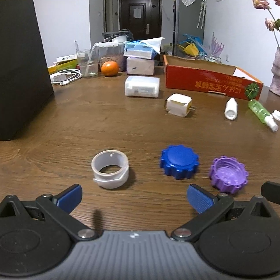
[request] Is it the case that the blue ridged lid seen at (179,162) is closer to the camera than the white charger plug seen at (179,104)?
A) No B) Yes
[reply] B
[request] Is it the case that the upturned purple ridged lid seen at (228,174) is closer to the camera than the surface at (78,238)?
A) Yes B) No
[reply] B
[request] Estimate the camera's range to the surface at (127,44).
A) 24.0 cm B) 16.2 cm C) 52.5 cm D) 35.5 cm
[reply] C
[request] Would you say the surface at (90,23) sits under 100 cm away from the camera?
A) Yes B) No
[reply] B
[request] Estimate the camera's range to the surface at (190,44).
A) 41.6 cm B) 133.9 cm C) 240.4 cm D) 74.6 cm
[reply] C
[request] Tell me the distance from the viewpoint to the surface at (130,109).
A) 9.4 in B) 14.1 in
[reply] B
